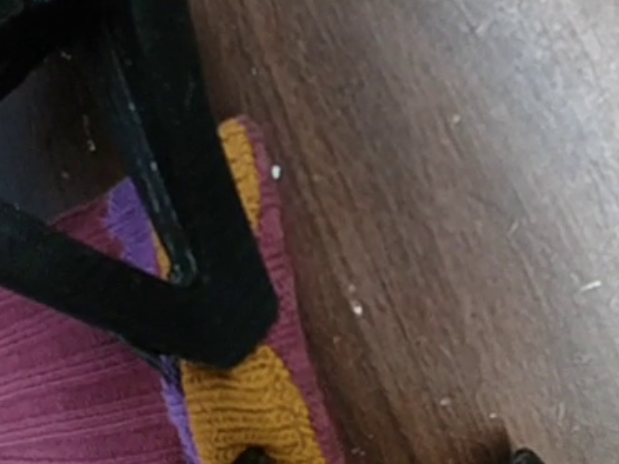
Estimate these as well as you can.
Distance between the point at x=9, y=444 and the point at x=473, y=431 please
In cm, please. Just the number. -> 10.9
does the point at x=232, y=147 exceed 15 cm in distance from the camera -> no
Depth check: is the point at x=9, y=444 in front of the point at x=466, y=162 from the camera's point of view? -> no
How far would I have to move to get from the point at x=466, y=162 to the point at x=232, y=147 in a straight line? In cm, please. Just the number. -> 4.4
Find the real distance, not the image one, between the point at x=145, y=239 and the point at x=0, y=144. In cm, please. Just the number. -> 5.4
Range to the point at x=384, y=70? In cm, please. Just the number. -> 10.3
